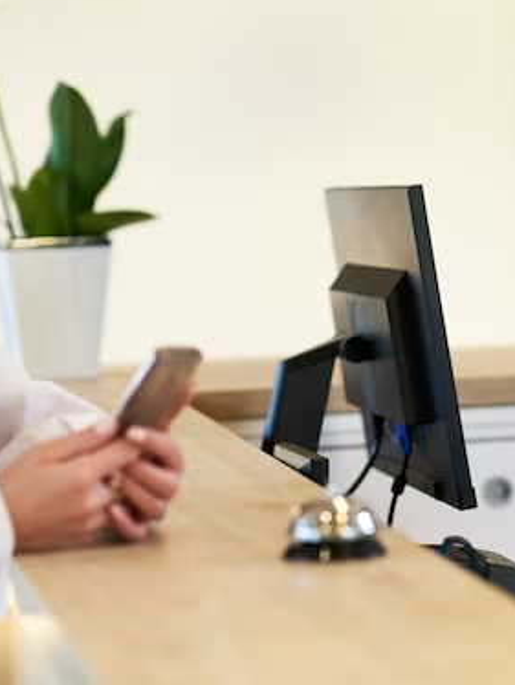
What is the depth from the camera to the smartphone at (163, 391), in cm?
176.9
